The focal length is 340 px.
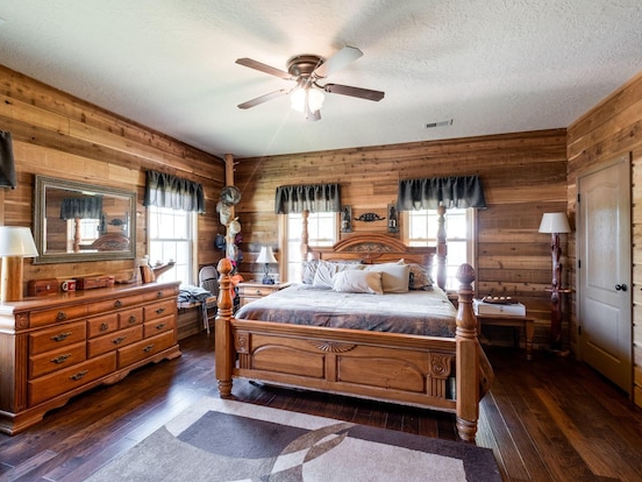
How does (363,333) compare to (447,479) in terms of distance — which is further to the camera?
(363,333)

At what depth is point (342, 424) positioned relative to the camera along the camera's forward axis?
8.28ft

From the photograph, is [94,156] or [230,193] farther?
[230,193]

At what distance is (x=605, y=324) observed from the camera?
345 cm

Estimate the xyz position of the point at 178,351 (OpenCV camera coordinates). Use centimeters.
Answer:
(-167, 128, 390)

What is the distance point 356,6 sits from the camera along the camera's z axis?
204cm

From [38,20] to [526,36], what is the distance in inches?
125

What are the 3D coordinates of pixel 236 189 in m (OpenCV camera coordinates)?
(-1.37, -0.83, 5.43)

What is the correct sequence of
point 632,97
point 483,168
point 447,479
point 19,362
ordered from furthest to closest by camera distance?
point 483,168 → point 632,97 → point 19,362 → point 447,479

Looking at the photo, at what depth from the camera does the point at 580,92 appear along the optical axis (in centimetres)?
333

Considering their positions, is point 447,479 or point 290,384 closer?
point 447,479

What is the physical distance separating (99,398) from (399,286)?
10.0ft

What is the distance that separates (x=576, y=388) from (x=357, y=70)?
11.3 ft

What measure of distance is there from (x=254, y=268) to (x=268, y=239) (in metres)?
0.54

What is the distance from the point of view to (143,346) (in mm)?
3417

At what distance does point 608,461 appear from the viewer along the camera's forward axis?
2.19 metres

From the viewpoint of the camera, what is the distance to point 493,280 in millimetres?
4585

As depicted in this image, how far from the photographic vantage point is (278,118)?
12.7 ft

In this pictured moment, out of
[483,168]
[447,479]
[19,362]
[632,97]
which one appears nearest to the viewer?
[447,479]

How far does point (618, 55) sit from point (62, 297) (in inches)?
188

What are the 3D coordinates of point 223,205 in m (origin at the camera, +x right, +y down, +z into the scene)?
(-1.56, -0.56, 5.37)

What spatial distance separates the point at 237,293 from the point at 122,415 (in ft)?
8.63

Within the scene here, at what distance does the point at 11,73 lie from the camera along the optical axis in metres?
2.65
